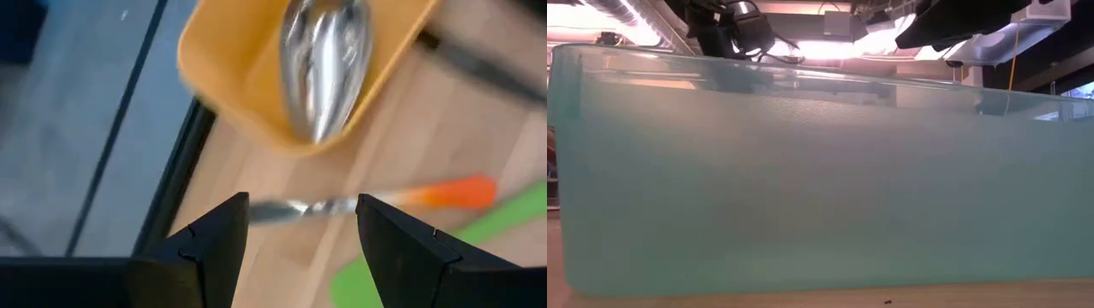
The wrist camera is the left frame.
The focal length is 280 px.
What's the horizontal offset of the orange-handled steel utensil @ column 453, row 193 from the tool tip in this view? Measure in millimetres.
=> 118 millimetres to the right
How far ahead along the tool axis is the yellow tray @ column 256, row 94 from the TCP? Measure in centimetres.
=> 17.2 centimetres
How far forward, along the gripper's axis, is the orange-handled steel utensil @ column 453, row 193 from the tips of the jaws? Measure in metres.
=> 0.082 metres
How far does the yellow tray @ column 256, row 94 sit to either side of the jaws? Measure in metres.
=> 0.030 metres to the left
